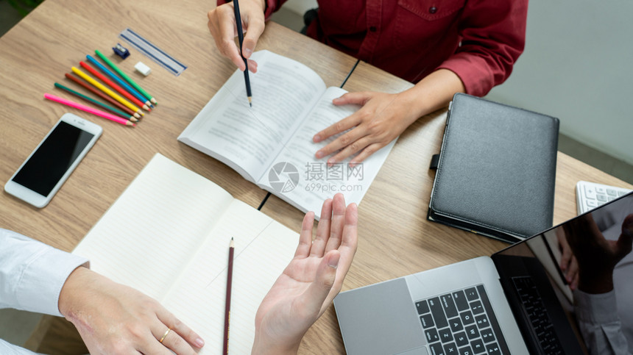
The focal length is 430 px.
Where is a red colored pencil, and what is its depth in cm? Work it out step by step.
Location: (101, 95)
Endpoints: (65, 73), (140, 117)
Size in the image = sqrt((140 - 65)^2 + (117 - 73)^2) = 87 px
Actual size: about 14.2 cm
Distance from the camera = focal length * actual size / size in the image = 430 * 14.2 / 87 = 70.2 cm
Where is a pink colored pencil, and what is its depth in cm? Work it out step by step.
Location: (89, 109)
Endpoints: (44, 95), (135, 126)
Size in the image = sqrt((135 - 44)^2 + (126 - 95)^2) = 96 px
Actual size: about 15.5 cm
Distance from the camera = focal length * actual size / size in the image = 430 * 15.5 / 96 = 69.4 cm
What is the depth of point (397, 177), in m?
0.691
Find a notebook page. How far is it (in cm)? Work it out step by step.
Location: (154, 227)
Endpoints: (104, 274), (205, 178)
Size in the image = sqrt((205 - 104)^2 + (274 - 178)^2) = 139 px
Actual size: about 20.4 cm
Distance from the camera = focal length * actual size / size in the image = 430 * 20.4 / 139 = 63.1 cm
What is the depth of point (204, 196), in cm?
64.9
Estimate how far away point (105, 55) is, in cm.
74.3
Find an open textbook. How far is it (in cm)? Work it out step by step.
Location: (281, 134)
Endpoints: (215, 95), (368, 186)
Size in the image = sqrt((368 - 215)^2 + (186 - 95)^2) = 178 px
Actual size: about 28.6 cm
Distance from the camera = focal length * actual size / size in the image = 430 * 28.6 / 178 = 69.1 cm
